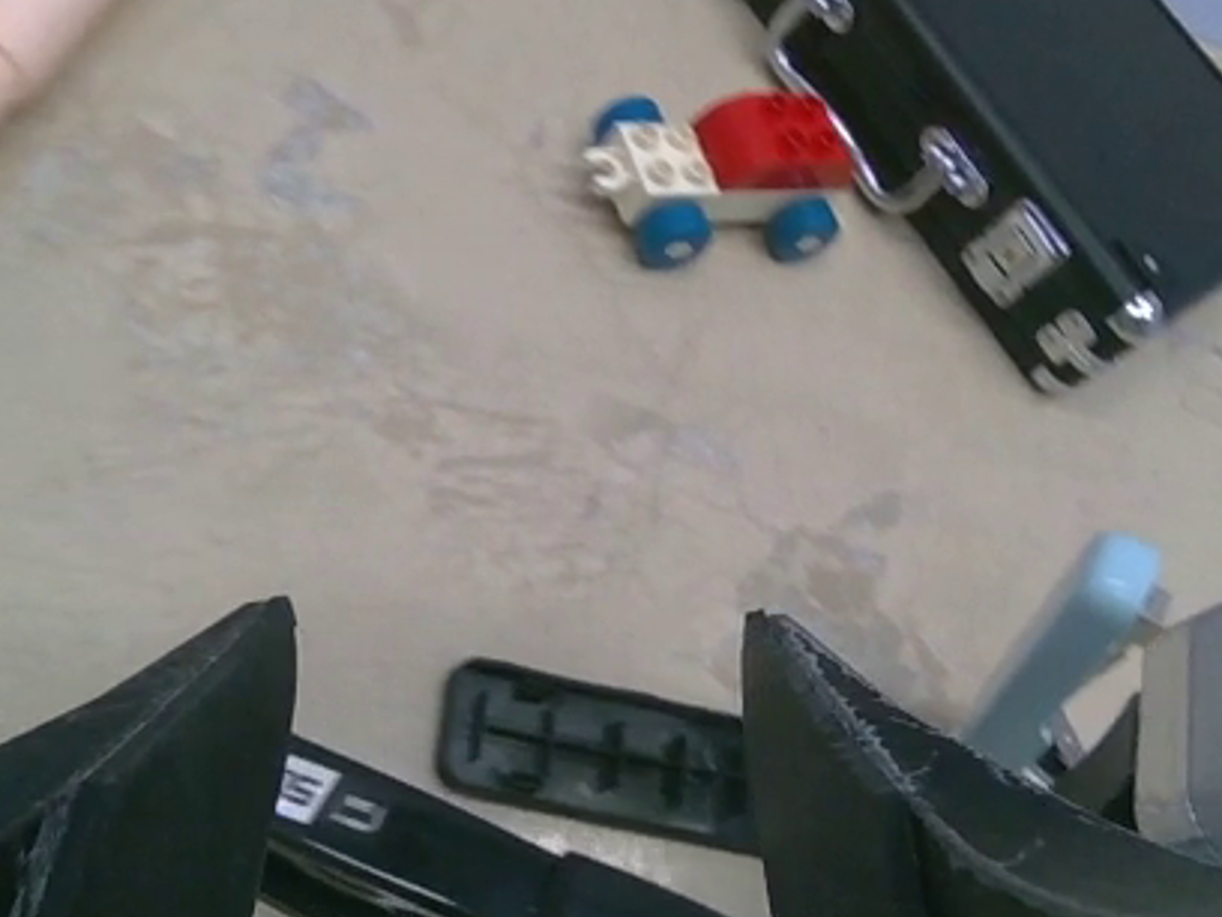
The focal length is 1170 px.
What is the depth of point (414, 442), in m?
0.36
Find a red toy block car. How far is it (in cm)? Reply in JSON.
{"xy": [765, 142], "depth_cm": 42.5}
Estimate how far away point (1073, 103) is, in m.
0.50
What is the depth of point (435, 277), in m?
0.39
